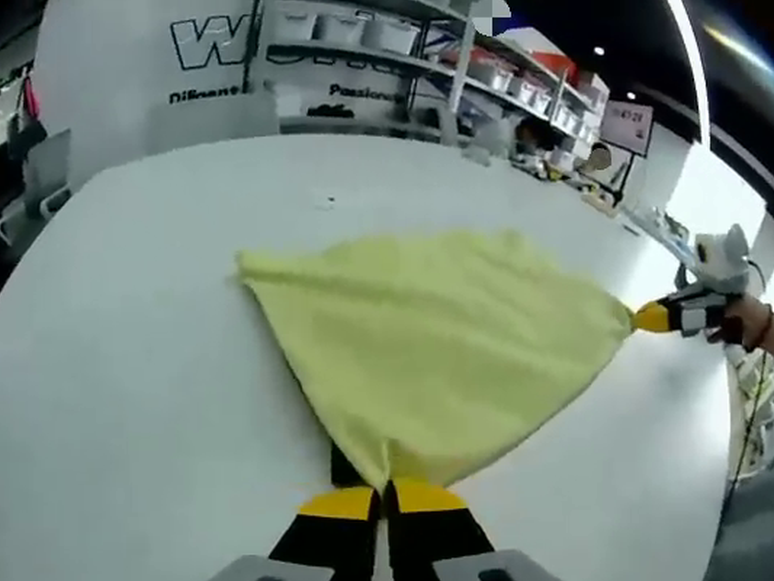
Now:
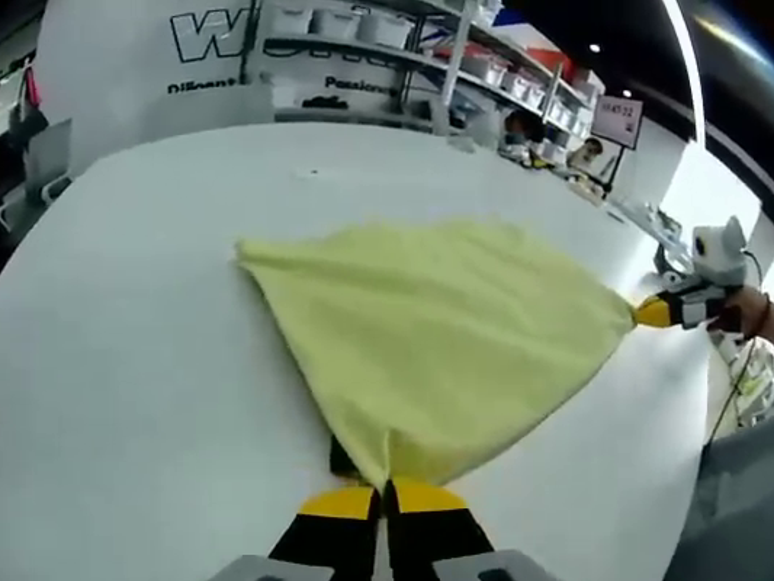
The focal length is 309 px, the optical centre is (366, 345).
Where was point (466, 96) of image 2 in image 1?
[472, 102]
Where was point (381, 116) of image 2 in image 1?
[387, 125]
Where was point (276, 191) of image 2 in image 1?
[286, 223]
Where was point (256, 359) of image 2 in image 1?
[283, 485]
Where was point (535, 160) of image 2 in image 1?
[550, 172]
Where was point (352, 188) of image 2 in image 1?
[373, 218]
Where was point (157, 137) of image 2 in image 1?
[156, 149]
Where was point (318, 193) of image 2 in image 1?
[336, 227]
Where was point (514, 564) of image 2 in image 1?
on the gripper
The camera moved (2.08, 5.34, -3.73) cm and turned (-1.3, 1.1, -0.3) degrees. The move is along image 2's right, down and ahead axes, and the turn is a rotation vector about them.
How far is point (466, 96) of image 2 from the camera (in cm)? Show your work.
In image 1: (472, 102)
Lens distortion: too large to triangulate
Depth by eye ~ 237.7 cm
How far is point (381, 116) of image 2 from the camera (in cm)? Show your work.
In image 1: (387, 125)
Lens distortion: too large to triangulate
Depth by eye ~ 183.5 cm
